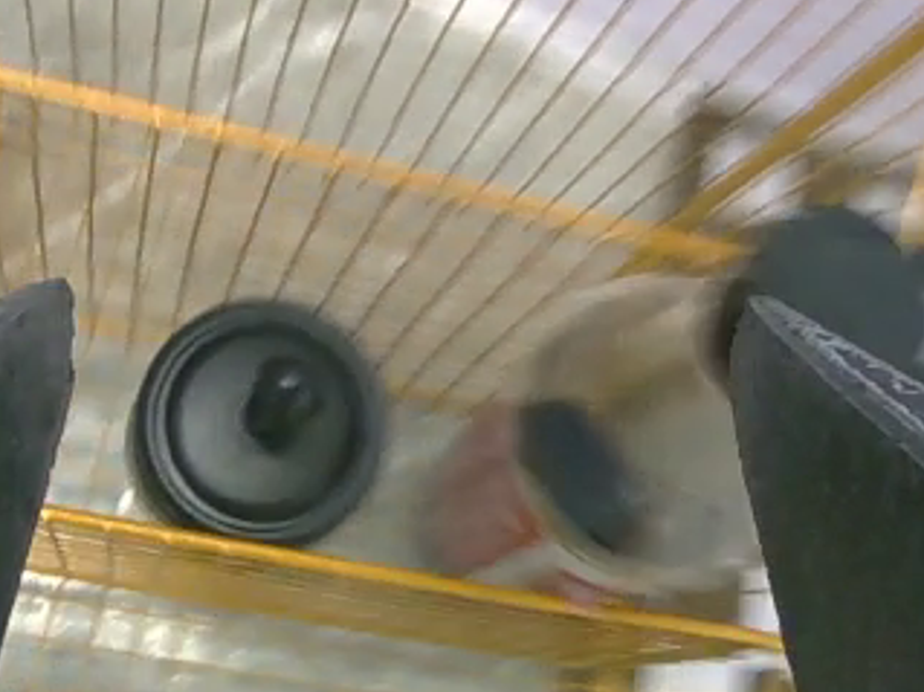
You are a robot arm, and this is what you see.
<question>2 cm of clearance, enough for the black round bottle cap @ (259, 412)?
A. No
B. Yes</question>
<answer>A</answer>
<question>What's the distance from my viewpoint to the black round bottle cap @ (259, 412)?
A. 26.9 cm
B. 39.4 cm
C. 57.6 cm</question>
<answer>A</answer>
